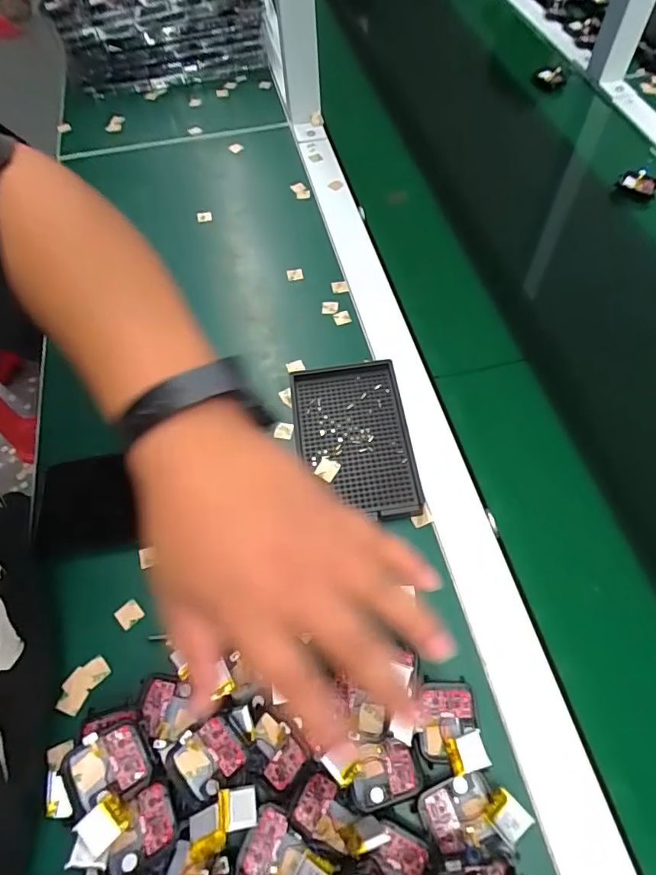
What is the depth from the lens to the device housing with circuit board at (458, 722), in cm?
29.7
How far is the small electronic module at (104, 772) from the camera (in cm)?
27.6
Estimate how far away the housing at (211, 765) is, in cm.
28.2
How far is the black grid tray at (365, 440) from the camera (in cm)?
40.3
